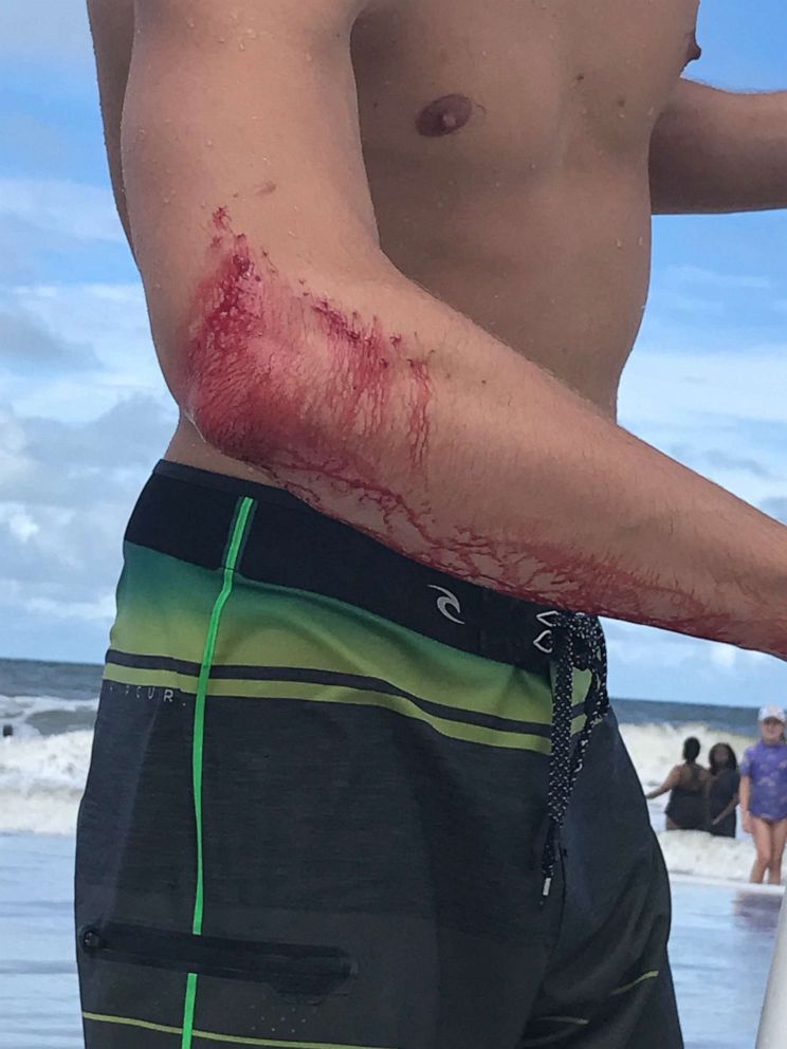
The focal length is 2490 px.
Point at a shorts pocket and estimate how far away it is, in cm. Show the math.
Location: (222, 956)
Endpoints: (78, 937), (355, 975)
Size in pixels = sqrt((355 - 78)^2 + (975 - 937)^2) = 280 px
Physical size: about 14.5 cm
Depth = focal length * physical size / size in pixels = 2490 * 14.5 / 280 = 128.9 cm
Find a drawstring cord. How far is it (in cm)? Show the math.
Location: (597, 704)
Endpoints: (544, 901), (584, 613)
Size in pixels = sqrt((584 - 544)^2 + (901 - 613)^2) = 291 px
Physical size: about 16.3 cm
Depth = focal length * physical size / size in pixels = 2490 * 16.3 / 291 = 139.5 cm
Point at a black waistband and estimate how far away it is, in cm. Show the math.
Location: (335, 565)
Endpoints: (142, 492), (551, 644)
Size in pixels = sqrt((551 - 142)^2 + (644 - 492)^2) = 436 px
Physical size: about 23.5 cm
Depth = focal length * physical size / size in pixels = 2490 * 23.5 / 436 = 134.2 cm
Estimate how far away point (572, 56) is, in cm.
142.2
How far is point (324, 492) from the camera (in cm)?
109.2
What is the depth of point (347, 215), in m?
1.10
